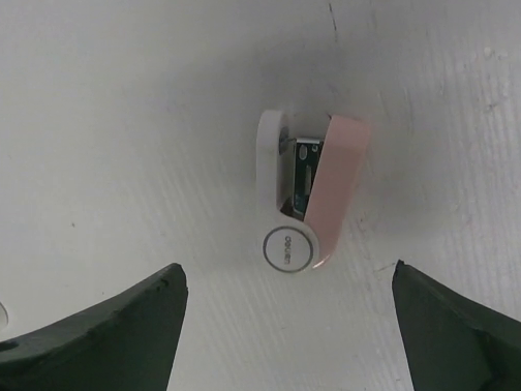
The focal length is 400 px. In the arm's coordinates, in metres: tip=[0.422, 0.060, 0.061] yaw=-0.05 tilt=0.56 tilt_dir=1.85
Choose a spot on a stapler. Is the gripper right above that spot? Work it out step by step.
Stapler: pixel (310, 185)
Spot straight below the gripper: (298, 254)
Error right in the picture ≈ 0.005 m
Error up in the picture ≈ 0.028 m
Picture right, in the arm's axes = (cos(yaw), sin(yaw)) = (cos(-0.05), sin(-0.05)) = (0.999, -0.050)
Picture up, in the arm's axes = (-sin(yaw), cos(yaw)) = (0.050, 0.999)
Move = error right · picture right + error up · picture up = 0.005 · (0.999, -0.050) + 0.028 · (0.050, 0.999) = (0.006, 0.028) m
Target = tip + move = (0.422, 0.060) + (0.006, 0.028) = (0.428, 0.088) m
Distance to move = √(0.006² + 0.028²) = 0.029 m
Lined up (within 0.02 m)? 0.029 ≥ 0.02, so no
